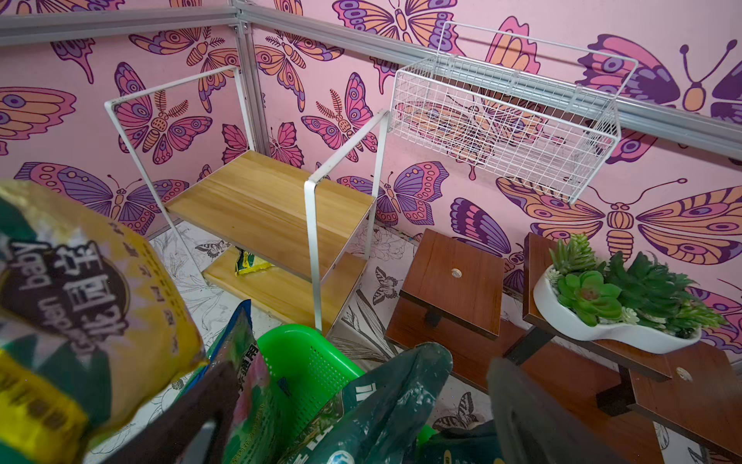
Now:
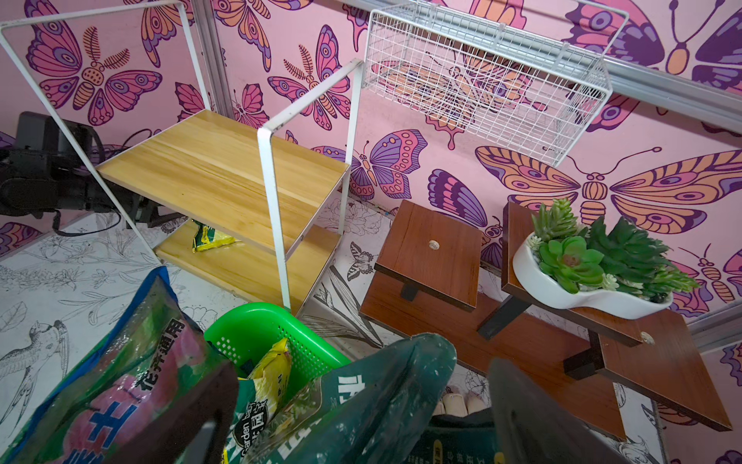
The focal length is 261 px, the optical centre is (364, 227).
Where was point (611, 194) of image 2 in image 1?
[638, 223]
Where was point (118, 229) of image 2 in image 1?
[172, 254]
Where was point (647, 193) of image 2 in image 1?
[676, 223]
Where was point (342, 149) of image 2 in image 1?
[368, 180]
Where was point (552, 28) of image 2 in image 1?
[565, 72]
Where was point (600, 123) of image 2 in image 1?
[620, 156]
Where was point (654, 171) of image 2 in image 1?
[681, 201]
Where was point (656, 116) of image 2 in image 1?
[677, 149]
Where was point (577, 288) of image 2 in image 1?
[597, 321]
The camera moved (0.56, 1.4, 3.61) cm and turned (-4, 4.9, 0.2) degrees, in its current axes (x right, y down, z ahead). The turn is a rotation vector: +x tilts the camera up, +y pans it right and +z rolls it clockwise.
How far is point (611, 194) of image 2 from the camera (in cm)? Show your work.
Match in image 1: (638, 223)
Lens distortion: small
With the camera's turn undone = (638, 223) rotated by (4, -4.9, -0.2) degrees = (596, 205)
Shift in x = 596 - 611 = -15 px
Pixels from centre = 596 - 364 = 232 px
Depth = (focal length * move right - pixels from centre * move ahead) / shift = (261 * 0.56 - 232 * 3.61) / (-15) = (146.16 - 837.52) / (-15) = -691.36 / (-15) = 46.1 cm
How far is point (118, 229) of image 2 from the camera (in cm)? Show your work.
Match in image 1: (172, 254)
Lens distortion: small
With the camera's turn undone = (172, 254) rotated by (4, -4.9, -0.2) degrees = (136, 238)
Shift in x = 136 - 118 = 18 px
Pixels from centre = 136 - 364 = -228 px
Depth = (focal length * move right - pixels from centre * move ahead) / shift = (261 * 0.56 - (-228) * 3.61) / 18 = (146.16 - (-823.08)) / 18 = 969.24 / 18 = 53.8 cm
